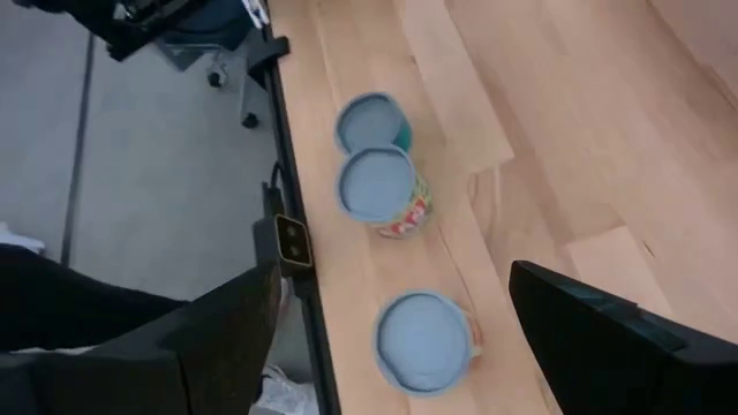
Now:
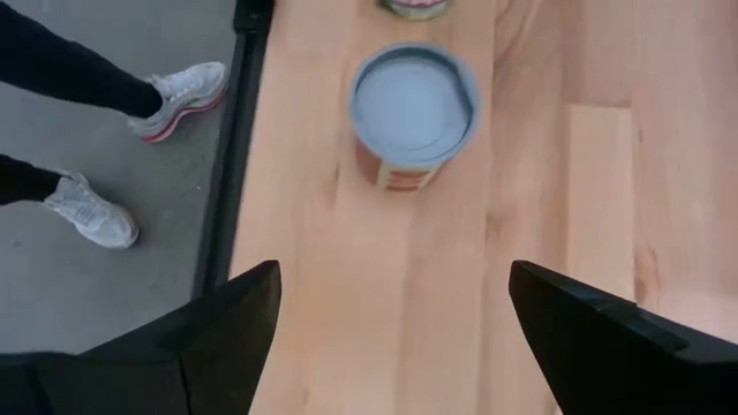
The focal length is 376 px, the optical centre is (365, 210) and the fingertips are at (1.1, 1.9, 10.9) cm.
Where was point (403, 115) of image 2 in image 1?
[421, 346]
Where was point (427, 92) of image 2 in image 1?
[430, 321]
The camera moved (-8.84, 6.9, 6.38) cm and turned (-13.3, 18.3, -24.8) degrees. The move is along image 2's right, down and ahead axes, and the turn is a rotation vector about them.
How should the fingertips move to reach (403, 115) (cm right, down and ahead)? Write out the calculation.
In image 1: (421, 346)
Lens distortion: small
Corrected for the turn = (421, 346) rotated by (13.3, -18.3, 24.8) degrees = (261, 242)
Shift in x = 261 - 403 = -142 px
Pixels from centre = 261 - 365 = -104 px
Depth = (focal length * move right - pixels from centre * move ahead) / shift = (376 * (-8.84) - (-104) * 6.38) / (-142) = (-3323.84 - (-663.52)) / (-142) = -2660.32 / (-142) = 18.7 cm
Right of the camera = (x - centre x) * depth / focal length = (403 - 365) * 18.7 / 376 = 1.9 cm
Down from the camera = (y - centre y) * depth / focal length = (115 - 210) * 18.7 / 376 = -4.7 cm
Offset = (right, down, depth) - fingertips = (1.9, -4.7, 18.7) - (1.1, 1.9, 10.9) = (0.8, -6.6, 7.8) cm
Between the fingers? no
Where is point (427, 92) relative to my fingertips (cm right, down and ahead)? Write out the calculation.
In image 1: (430, 321)
Lens distortion: small
Corrected for the turn = (430, 321) rotated by (13.3, -18.3, 24.8) degrees = (279, 224)
Shift in x = 279 - 427 = -148 px
Pixels from centre = 279 - 365 = -86 px
Depth = (focal length * move right - pixels from centre * move ahead) / shift = (376 * (-8.84) - (-86) * 6.38) / (-148) = (-3323.84 - (-548.68)) / (-148) = -2775.16 / (-148) = 18.8 cm
Right of the camera = (x - centre x) * depth / focal length = (427 - 365) * 18.8 / 376 = 3.1 cm
Down from the camera = (y - centre y) * depth / focal length = (92 - 210) * 18.8 / 376 = -5.9 cm
Offset = (right, down, depth) - fingertips = (3.1, -5.9, 18.8) - (1.1, 1.9, 10.9) = (2.0, -7.8, 7.9) cm
Between the fingers? no
